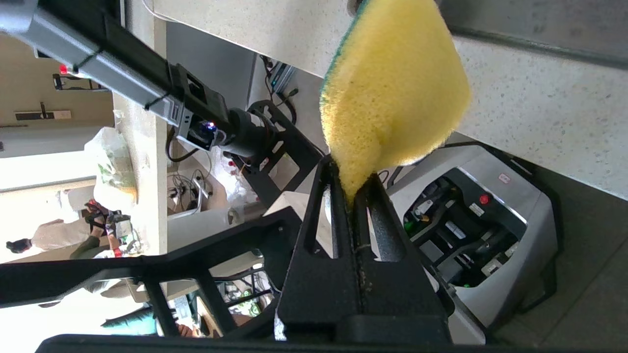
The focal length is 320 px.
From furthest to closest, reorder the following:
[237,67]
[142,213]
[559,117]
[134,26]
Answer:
[237,67], [142,213], [134,26], [559,117]

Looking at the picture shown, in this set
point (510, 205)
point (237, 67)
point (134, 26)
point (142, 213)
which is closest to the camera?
point (510, 205)

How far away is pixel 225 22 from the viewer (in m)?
0.690

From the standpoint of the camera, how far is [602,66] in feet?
0.905

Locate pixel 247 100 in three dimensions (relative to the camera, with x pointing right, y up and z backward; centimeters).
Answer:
(-45.4, 50.2, -207.7)

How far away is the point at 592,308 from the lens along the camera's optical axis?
97.7 cm

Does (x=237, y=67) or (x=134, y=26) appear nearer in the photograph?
(x=134, y=26)

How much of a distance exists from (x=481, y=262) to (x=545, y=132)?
2.957 feet

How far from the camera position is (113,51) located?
37.0 centimetres

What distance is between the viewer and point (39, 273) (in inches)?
7.00

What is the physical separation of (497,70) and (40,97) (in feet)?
11.027

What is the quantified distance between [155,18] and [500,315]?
1.417m

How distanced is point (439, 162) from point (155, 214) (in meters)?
1.131

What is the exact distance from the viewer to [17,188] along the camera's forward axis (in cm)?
263.7

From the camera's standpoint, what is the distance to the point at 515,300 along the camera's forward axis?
93.4cm

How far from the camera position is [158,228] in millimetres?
1333

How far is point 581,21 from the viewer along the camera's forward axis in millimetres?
292

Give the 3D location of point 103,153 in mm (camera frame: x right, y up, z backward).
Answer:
(-966, 103, -1424)

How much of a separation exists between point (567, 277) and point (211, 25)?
1289mm

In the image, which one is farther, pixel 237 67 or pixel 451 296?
pixel 237 67

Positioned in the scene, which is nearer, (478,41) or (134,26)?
(478,41)

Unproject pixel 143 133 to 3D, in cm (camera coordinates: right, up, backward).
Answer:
(-69.0, 17.1, -125.2)

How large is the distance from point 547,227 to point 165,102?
94.2 centimetres
